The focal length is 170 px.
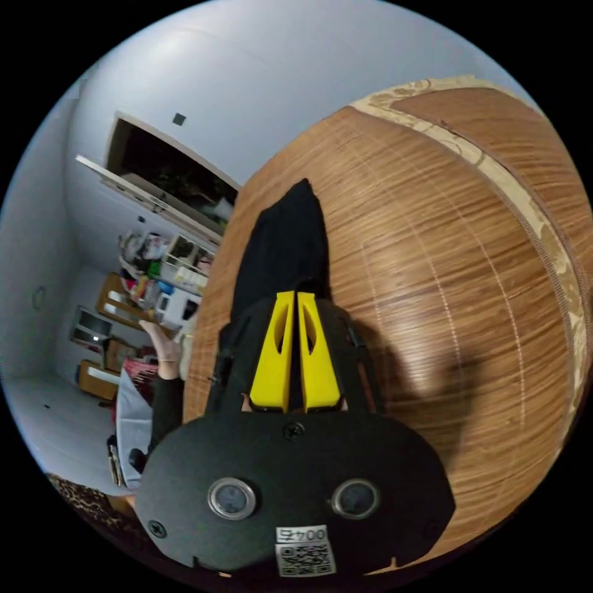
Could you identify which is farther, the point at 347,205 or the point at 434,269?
the point at 347,205

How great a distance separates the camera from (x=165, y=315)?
75.27 inches

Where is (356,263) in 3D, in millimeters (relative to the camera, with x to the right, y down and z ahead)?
(75, -50, 214)

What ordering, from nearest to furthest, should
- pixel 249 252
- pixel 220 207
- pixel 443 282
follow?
pixel 443 282, pixel 249 252, pixel 220 207

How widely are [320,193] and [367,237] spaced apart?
0.597 feet

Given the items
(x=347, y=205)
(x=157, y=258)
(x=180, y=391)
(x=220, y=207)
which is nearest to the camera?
(x=347, y=205)

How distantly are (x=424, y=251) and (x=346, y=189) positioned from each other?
0.640ft

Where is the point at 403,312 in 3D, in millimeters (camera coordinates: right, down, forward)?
(107, 10, 157)

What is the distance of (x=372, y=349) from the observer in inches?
6.57

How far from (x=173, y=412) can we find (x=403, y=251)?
832 mm

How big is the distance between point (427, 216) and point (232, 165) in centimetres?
172.4

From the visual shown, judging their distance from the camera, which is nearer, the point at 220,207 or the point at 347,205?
the point at 347,205

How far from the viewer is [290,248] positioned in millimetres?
298

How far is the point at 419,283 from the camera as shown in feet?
0.50

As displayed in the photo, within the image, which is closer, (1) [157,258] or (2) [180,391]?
(2) [180,391]

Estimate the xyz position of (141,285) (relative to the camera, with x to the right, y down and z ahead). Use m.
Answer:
(-2.103, -0.221, 1.766)

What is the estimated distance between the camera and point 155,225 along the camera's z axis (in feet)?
5.69

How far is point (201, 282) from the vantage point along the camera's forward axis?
6.944 feet

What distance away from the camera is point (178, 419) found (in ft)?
1.55

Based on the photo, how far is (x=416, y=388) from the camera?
0.12 m

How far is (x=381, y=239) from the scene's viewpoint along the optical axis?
0.20 m

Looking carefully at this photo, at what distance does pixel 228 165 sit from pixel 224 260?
1.33 m

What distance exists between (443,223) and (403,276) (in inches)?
3.36
